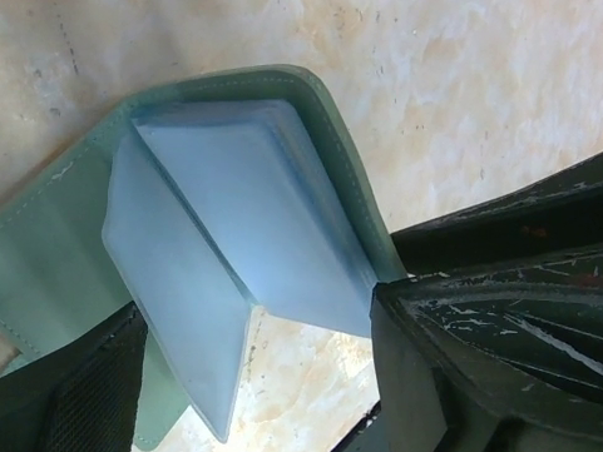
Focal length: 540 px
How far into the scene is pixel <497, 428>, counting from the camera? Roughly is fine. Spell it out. seven centimetres
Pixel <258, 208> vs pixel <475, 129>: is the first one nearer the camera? yes
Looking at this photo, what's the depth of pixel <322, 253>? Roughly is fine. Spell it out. fifteen centimetres
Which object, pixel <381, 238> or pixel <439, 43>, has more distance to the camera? pixel <439, 43>
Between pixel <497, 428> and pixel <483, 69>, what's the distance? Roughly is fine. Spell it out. twenty-nine centimetres
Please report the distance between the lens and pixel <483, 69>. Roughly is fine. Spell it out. thirty-three centimetres
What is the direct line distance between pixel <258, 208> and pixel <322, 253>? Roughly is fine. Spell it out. two centimetres
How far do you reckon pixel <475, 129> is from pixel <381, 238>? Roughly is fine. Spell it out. twenty-one centimetres
